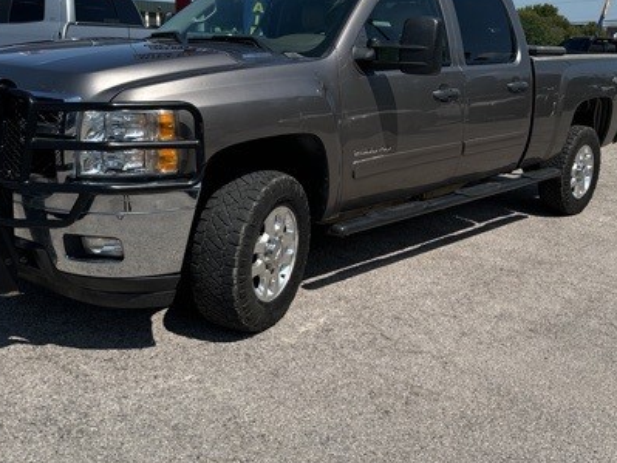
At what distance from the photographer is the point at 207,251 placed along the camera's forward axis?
366 centimetres

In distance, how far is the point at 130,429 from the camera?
307cm

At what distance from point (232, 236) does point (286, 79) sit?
2.77ft

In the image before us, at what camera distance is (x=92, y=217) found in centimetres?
329

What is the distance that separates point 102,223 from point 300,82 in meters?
1.26

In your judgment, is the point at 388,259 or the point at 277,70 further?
the point at 388,259

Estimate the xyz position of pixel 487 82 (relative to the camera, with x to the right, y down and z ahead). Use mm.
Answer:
(1239, -1025, 5286)

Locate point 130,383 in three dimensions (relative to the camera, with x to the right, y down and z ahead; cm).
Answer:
(-77, 66, 345)

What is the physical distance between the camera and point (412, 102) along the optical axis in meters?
4.63

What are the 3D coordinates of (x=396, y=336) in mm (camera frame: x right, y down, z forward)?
(458, 544, 4035)

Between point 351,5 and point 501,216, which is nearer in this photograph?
point 351,5

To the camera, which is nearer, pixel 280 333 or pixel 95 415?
pixel 95 415

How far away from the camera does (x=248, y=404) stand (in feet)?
10.8

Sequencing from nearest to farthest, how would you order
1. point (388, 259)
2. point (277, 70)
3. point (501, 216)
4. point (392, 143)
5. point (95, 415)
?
point (95, 415) < point (277, 70) < point (392, 143) < point (388, 259) < point (501, 216)

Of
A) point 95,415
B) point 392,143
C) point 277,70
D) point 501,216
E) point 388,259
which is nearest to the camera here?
point 95,415

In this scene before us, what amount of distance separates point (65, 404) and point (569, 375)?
2.26 metres

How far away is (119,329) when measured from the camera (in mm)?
3997

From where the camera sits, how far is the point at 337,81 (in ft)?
13.6

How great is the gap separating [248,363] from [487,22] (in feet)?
10.8

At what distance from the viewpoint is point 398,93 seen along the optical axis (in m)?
4.51

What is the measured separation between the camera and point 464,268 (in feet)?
17.2

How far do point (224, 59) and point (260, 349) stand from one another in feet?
4.70

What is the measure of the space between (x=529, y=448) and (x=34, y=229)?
223cm
